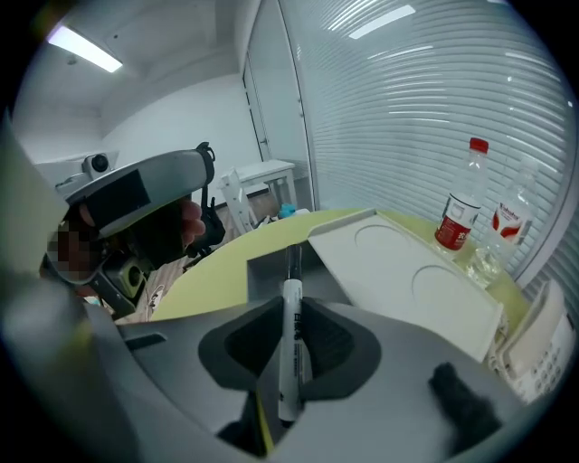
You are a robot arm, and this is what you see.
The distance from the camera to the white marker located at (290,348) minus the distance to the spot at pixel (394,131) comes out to -23.7 cm.
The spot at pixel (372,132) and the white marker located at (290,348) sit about 63.0 cm from each other.
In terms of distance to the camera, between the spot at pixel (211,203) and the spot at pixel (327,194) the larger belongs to the spot at pixel (211,203).
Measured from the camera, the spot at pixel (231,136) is 208.2 cm away.
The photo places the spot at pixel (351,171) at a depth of 59.8 cm.
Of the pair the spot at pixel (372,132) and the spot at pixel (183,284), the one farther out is the spot at pixel (372,132).
